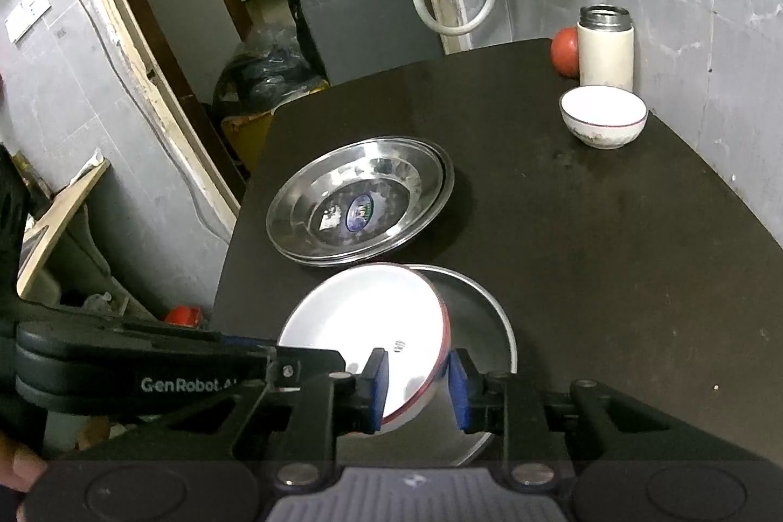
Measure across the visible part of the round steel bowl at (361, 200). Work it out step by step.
Real size ~ 15.7 cm
Edge pixels: (270, 238), (444, 167)
Size in pixels = sqrt((444 - 270)**2 + (238 - 167)**2) = 188 px
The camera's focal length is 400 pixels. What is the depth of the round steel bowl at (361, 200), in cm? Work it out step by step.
Depth = focal length * real size / size in pixels = 400 * 15.7 / 188 = 33.4 cm
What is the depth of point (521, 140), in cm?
38.7
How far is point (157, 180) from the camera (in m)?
0.912
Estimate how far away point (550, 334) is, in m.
0.238
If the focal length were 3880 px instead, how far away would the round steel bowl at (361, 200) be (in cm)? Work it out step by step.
Depth = focal length * real size / size in pixels = 3880 * 15.7 / 188 = 324.0 cm
